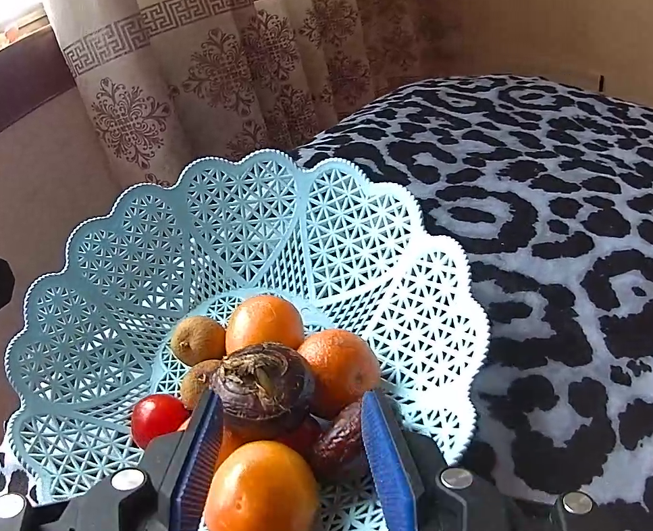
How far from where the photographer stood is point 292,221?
9.43 inches

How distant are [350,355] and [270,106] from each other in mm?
638

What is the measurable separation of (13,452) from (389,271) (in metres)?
0.194

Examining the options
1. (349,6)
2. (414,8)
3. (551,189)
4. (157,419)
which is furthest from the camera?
(414,8)

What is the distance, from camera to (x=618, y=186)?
0.257m

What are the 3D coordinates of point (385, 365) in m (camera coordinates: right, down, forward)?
(0.028, 0.047, 0.193)

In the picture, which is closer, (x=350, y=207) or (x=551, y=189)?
(x=350, y=207)

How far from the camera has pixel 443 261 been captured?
0.601ft

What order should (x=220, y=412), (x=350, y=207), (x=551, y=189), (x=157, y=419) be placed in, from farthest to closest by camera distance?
(x=551, y=189) > (x=350, y=207) > (x=157, y=419) > (x=220, y=412)

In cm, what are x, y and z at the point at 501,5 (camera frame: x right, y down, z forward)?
(66.3, -96.8, 122.3)

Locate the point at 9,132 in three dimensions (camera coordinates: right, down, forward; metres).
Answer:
(-0.447, -0.202, 0.447)

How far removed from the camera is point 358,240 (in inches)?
8.83

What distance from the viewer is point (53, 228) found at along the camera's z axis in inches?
21.39

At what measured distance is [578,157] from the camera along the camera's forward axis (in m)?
0.294

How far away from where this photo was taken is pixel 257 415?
5.35 inches

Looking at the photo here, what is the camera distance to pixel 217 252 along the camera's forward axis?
243mm

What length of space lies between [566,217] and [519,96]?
207mm

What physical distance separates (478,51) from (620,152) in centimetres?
139.2

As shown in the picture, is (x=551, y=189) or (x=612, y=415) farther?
(x=551, y=189)

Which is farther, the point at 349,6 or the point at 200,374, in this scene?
the point at 349,6

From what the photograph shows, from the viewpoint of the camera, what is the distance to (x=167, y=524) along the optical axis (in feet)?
0.207

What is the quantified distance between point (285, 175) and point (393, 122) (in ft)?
0.566

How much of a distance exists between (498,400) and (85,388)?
201 millimetres
